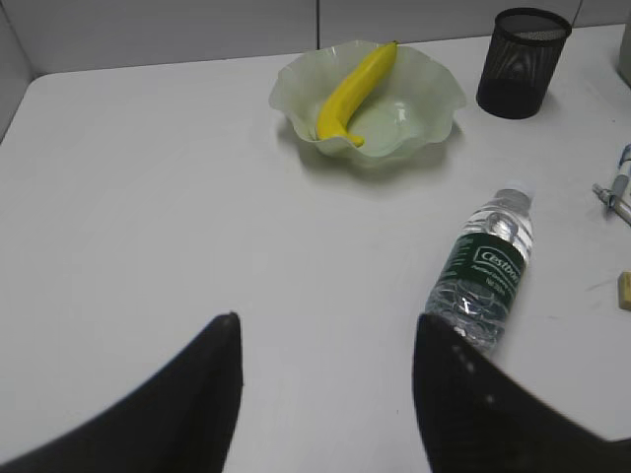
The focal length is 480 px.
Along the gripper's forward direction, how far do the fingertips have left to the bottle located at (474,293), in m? 0.213 m or so.
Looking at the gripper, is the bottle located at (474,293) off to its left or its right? Right.
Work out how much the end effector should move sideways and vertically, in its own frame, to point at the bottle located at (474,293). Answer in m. The in-plane displacement from the gripper axis to the bottle located at (474,293) amounts to 0.113 m to the right and 0.107 m down.
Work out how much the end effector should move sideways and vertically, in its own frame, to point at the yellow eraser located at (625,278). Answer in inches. It's 10.2 in to the right and 4.9 in down in the gripper's frame.
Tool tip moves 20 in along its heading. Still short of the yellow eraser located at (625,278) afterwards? no
